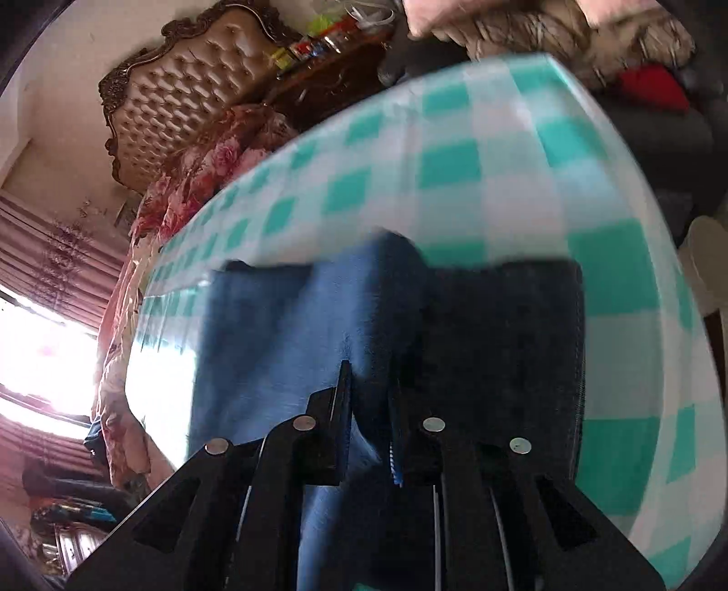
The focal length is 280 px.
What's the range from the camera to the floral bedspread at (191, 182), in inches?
36.3
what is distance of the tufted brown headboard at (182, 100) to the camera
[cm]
104.6
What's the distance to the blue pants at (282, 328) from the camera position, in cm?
20.5
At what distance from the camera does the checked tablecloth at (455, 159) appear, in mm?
211
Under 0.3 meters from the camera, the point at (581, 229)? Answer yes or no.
Yes
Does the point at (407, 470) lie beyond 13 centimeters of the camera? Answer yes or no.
No
